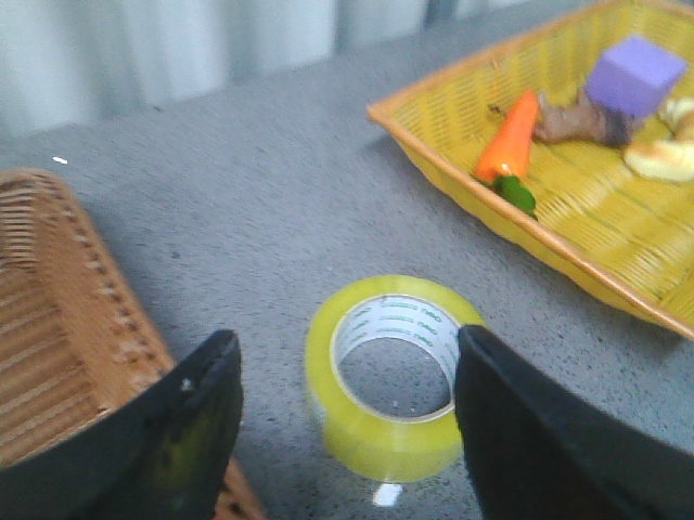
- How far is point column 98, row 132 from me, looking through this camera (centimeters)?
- 47.8 cm.
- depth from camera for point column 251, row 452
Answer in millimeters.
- 310 mm.
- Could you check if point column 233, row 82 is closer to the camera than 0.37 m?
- Nope.
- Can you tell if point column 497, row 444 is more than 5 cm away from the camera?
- Yep.
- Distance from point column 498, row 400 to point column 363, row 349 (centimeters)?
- 27.4 cm.
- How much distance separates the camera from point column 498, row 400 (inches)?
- 3.6 in.
